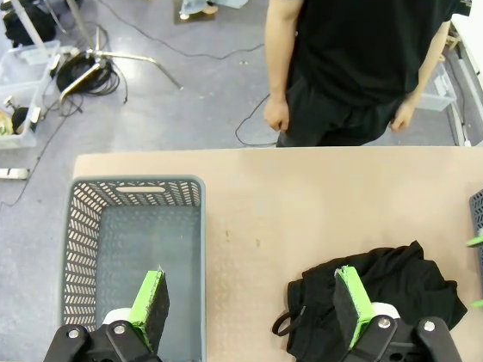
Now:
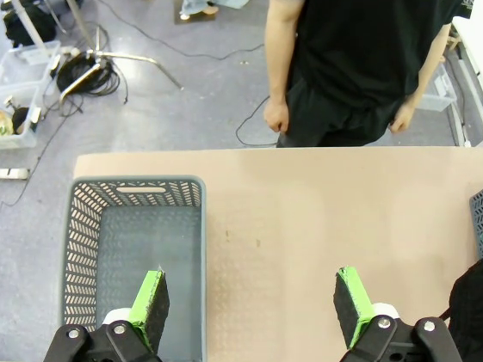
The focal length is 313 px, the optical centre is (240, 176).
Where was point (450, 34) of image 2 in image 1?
[450, 34]
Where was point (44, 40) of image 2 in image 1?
[43, 40]
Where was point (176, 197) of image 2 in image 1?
[176, 197]
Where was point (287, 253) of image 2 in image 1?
[287, 252]
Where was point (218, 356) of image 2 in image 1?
[218, 356]
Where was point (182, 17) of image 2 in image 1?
[182, 17]
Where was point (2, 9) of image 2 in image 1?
[1, 8]
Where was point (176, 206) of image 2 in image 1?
[176, 206]
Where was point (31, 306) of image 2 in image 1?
[31, 306]
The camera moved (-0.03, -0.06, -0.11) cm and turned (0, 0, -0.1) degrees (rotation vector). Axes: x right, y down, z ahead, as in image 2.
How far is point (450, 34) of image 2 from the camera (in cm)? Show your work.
In image 1: (450, 34)
Lens distortion: too large to triangulate
Estimated depth ≈ 192.6 cm
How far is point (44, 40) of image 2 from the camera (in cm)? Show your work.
In image 1: (43, 40)
Lens distortion: too large to triangulate
Estimated depth ≈ 185.3 cm
